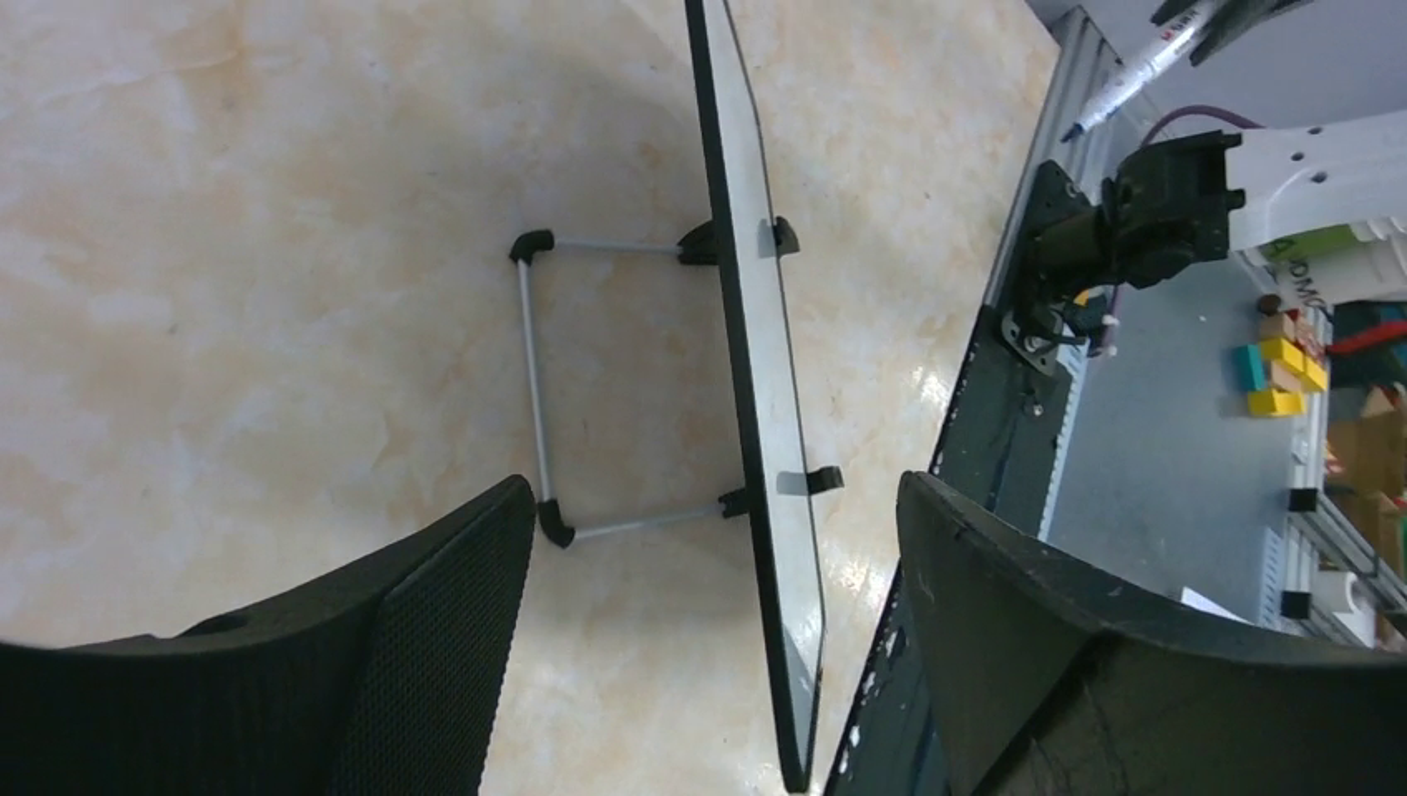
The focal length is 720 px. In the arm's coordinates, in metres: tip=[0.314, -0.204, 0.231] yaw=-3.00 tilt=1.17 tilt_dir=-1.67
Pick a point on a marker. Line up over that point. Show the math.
Marker: pixel (1180, 37)
Going straight down, the gripper lands at: (481, 533)
Gap right in the picture ≈ 0.146 m
Gap up in the picture ≈ 0.147 m
Picture right, in the arm's axes = (cos(yaw), sin(yaw)) = (cos(-3.00), sin(-3.00)) = (-0.990, -0.141)
Picture up, in the arm's axes = (-sin(yaw), cos(yaw)) = (0.141, -0.990)
Move = gap right × picture right + gap up × picture up = 0.146 × (-0.990, -0.141) + 0.147 × (0.141, -0.990) = (-0.124, -0.166) m
Target = tip + move = (0.314, -0.204) + (-0.124, -0.166) = (0.190, -0.370) m
Distance to move = √((-0.124)² + (-0.166)²) = 0.207 m
Lined up before the move (within 0.02 m)? 0.207 ≥ 0.02, so no
